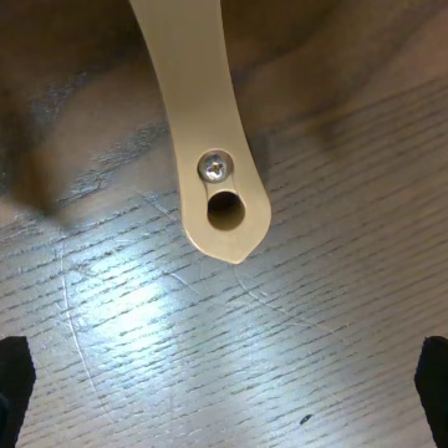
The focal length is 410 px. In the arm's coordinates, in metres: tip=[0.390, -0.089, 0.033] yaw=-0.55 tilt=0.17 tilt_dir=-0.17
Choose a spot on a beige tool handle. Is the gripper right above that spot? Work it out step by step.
Beige tool handle: at (227, 213)
Spot straight below the gripper: (201, 279)
Error right in the picture ≈ 0.006 m
Error up in the picture ≈ 0.028 m
Picture right, in the arm's axes = (cos(yaw), sin(yaw)) = (cos(-0.55), sin(-0.55)) = (0.853, -0.523)
Picture up, in the arm's axes = (-sin(yaw), cos(yaw)) = (0.523, 0.853)
Move = error right * picture right + error up * picture up = 0.006 * (0.853, -0.523) + 0.028 * (0.523, 0.853) = (0.020, 0.021) m
Target = tip + move = (0.390, -0.089) + (0.020, 0.021) = (0.410, -0.068) m
Length of the move = sqrt(0.020^2 + 0.021^2) = 0.029 m
Lined up (within 0.02 m)? 0.029 >= 0.02, so no
